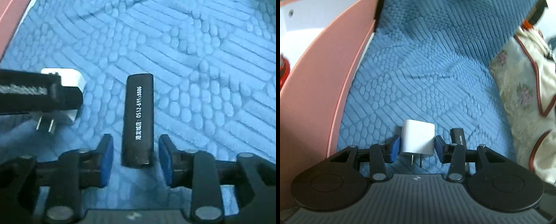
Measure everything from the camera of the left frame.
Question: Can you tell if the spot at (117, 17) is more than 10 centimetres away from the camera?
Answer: yep

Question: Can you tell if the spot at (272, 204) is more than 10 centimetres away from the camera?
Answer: nope

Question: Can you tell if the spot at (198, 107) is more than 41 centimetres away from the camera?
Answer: nope

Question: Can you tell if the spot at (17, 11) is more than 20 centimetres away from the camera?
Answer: yep

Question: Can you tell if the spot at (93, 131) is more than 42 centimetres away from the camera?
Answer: nope

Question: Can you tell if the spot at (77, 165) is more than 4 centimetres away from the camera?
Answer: yep

